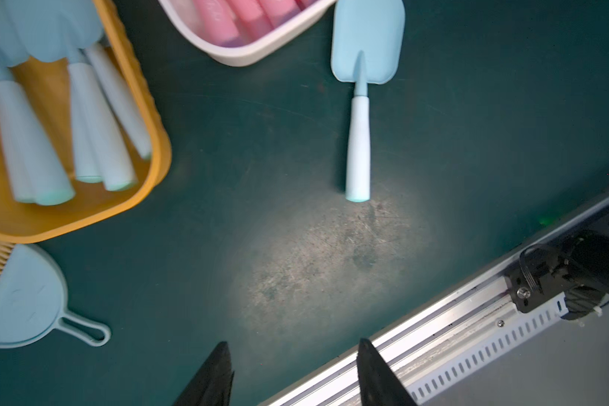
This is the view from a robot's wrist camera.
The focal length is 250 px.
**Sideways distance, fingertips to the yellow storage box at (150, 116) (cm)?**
11.6 centimeters to the left

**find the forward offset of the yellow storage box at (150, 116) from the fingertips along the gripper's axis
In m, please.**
0.143 meters

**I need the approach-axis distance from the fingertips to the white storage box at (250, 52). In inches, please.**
6.3 inches

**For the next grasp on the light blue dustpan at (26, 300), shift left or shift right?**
left

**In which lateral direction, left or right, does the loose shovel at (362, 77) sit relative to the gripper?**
right

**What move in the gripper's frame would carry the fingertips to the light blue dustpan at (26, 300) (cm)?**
28.9 centimeters to the left, then 12.6 centimeters down, then 13.0 centimeters forward

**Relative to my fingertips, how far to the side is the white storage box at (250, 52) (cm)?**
3.5 centimeters to the left

